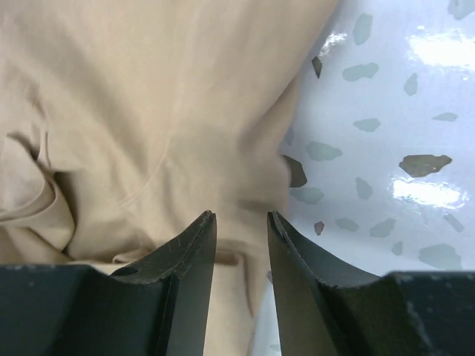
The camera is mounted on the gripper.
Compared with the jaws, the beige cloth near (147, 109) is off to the left.
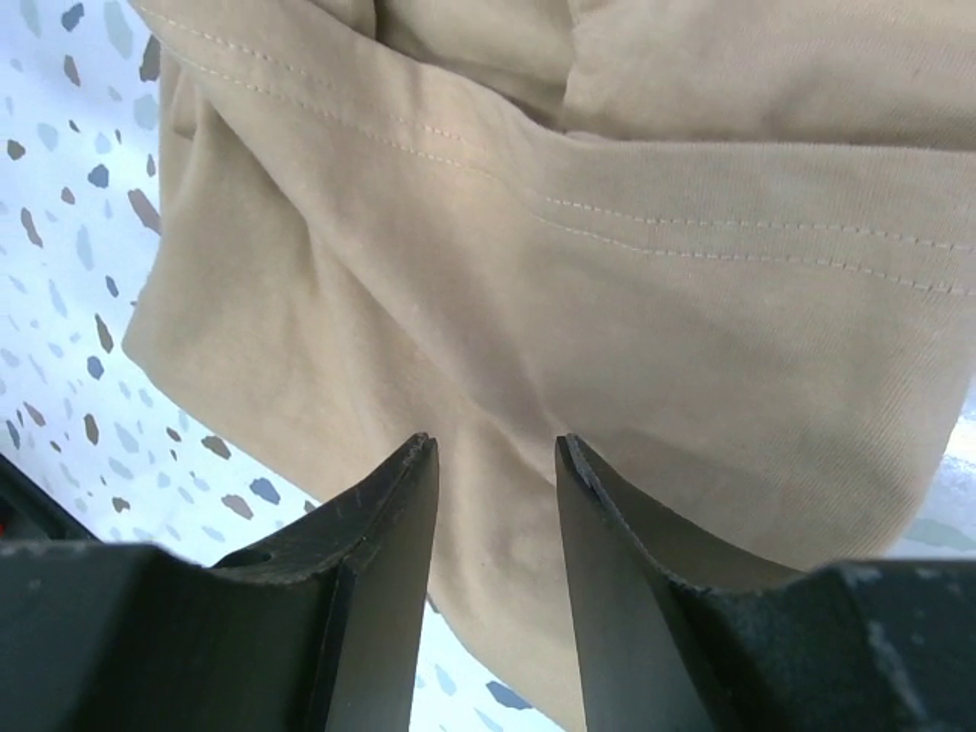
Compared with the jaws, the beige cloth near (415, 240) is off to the left.
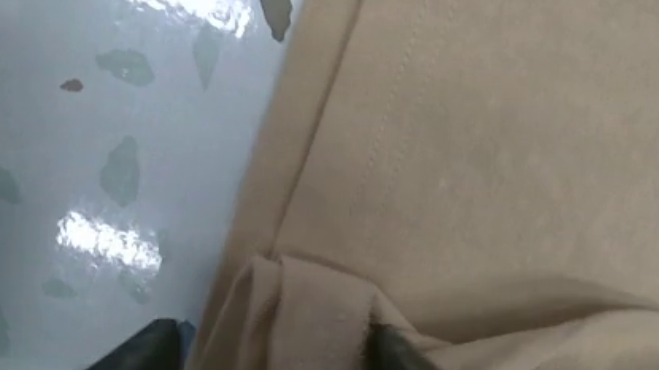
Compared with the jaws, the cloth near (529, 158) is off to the right.
